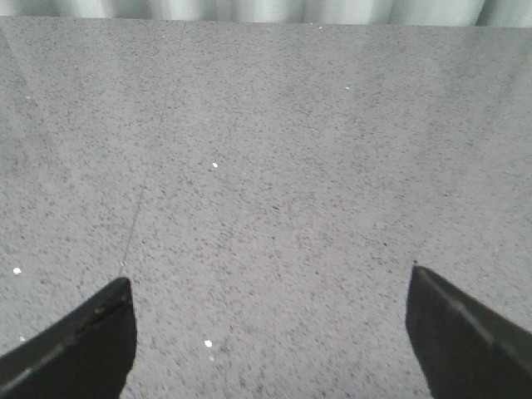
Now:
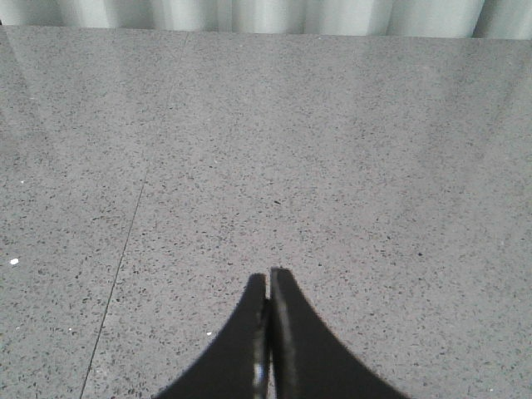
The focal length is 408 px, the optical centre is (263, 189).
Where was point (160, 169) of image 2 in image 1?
[159, 173]
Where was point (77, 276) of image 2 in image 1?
[79, 286]
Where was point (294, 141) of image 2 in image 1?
[293, 142]
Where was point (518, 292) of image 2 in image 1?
[510, 300]
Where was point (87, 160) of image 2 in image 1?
[86, 164]
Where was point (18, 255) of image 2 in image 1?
[20, 265]
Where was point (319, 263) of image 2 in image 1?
[316, 272]
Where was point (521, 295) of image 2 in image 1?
[513, 303]
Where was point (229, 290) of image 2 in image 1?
[228, 300]
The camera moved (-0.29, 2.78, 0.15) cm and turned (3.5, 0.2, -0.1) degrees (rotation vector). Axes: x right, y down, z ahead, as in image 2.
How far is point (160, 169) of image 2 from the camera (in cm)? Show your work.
Match in image 1: (159, 173)
Lens distortion: small
Corrected for the turn = (159, 173) rotated by (-3.5, -0.2, 0.1) degrees = (158, 198)
Parallax in y = 198 − 169 = 29 px
Pixels from centre = 198 − 189 = 9 px
Depth = (focal length × move down − pixels from centre × move ahead) ÷ parallax = (408 × 2.78 − 9 × 0.15) ÷ 29 = (1134.24 − 1.35) ÷ 29 = 1132.89 ÷ 29 = 39.1 cm
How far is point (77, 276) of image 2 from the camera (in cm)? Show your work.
Match in image 1: (79, 286)
Lens distortion: small
Corrected for the turn = (79, 286) rotated by (-3.5, -0.2, 0.1) degrees = (74, 313)
Parallax in y = 313 − 276 = 37 px
Pixels from centre = 313 − 189 = 124 px
Depth = (focal length × move down − pixels from centre × move ahead) ÷ parallax = (408 × 2.78 − 124 × 0.15) ÷ 37 = (1134.24 − 18.6) ÷ 37 = 1115.64 ÷ 37 = 30.2 cm
